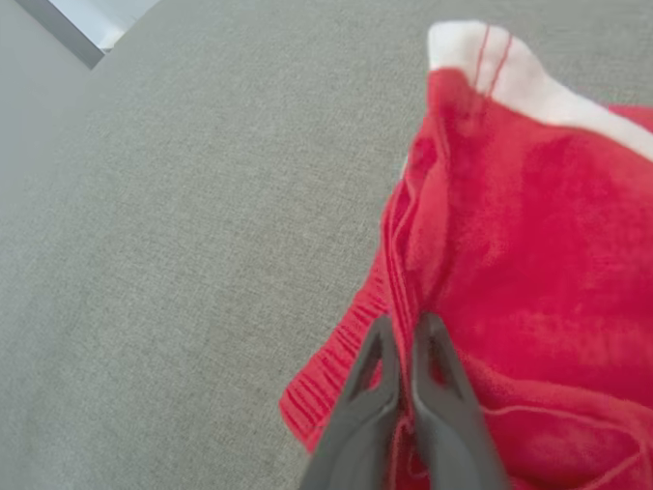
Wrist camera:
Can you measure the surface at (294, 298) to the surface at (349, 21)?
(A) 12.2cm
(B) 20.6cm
B
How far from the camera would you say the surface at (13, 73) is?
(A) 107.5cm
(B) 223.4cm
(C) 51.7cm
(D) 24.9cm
A
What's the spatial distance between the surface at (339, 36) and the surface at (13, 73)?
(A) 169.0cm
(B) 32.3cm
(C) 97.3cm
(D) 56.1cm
C
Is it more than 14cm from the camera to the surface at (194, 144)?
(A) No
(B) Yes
B
